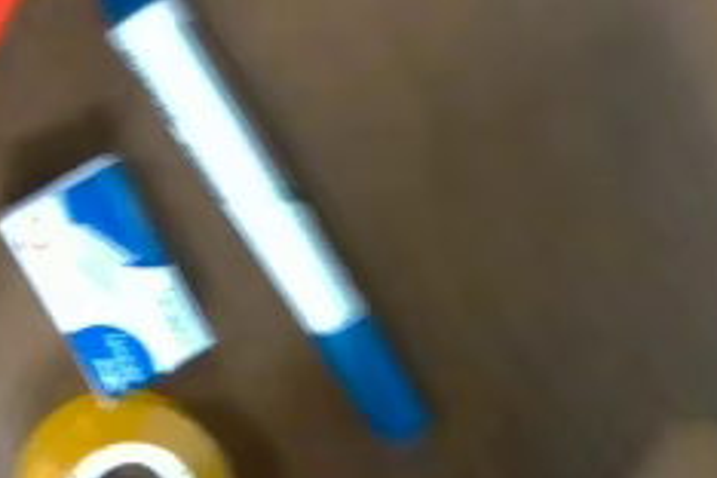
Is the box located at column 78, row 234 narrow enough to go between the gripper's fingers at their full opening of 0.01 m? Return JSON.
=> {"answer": false}
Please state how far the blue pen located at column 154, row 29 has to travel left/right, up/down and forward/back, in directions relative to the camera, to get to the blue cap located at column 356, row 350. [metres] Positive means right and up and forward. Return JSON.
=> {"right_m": 0.050, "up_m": -0.074, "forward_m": 0.037}
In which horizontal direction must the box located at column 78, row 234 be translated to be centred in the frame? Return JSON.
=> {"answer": "right"}
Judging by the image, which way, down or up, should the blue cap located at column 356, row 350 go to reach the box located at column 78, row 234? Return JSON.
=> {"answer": "up"}
